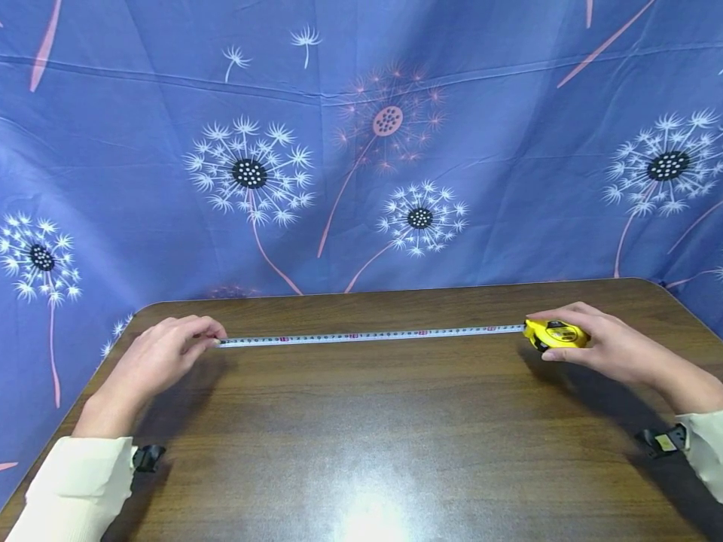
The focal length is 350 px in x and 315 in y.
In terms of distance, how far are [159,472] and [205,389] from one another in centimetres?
12.5

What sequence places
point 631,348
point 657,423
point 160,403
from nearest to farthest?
point 631,348, point 657,423, point 160,403

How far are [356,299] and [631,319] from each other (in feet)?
1.584

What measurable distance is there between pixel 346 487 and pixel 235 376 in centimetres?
24.4

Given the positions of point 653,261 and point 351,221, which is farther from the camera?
point 653,261

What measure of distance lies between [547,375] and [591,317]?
0.461 ft

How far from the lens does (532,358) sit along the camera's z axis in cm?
54.4

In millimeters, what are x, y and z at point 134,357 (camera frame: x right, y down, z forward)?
(-268, 113, 407)

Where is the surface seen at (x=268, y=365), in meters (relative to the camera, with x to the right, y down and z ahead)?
(-0.150, 0.168, 0.558)

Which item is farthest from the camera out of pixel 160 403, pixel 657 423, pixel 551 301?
pixel 551 301

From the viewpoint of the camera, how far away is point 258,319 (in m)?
0.642

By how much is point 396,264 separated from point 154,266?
434mm

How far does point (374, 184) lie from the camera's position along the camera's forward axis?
1.759 feet

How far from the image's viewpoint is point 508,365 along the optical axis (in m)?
0.542

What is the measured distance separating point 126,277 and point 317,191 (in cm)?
39.8

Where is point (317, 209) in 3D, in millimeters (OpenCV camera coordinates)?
(-68, -106, 542)

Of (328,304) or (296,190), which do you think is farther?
(328,304)

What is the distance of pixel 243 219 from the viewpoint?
1.835ft

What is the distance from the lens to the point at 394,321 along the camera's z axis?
632 millimetres

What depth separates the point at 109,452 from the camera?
1.111 ft

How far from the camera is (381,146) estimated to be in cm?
48.3

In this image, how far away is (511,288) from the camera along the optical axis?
69.3 cm

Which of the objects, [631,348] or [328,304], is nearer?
[631,348]
